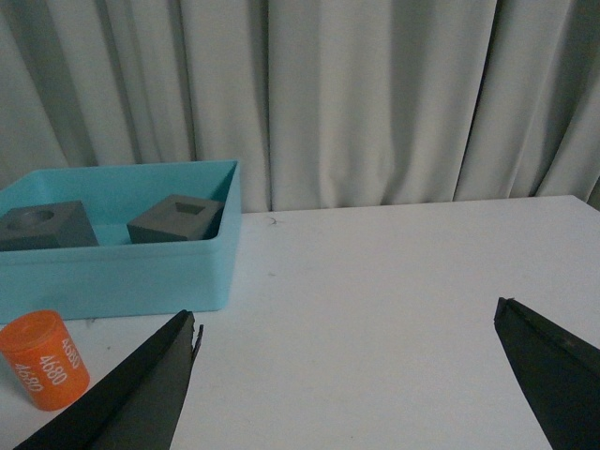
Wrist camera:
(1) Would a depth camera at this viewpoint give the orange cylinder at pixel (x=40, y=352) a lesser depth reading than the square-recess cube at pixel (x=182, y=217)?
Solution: Yes
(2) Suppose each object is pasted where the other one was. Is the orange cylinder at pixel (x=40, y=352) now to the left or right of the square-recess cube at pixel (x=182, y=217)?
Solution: Right
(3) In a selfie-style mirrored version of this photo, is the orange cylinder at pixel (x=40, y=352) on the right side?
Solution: Yes
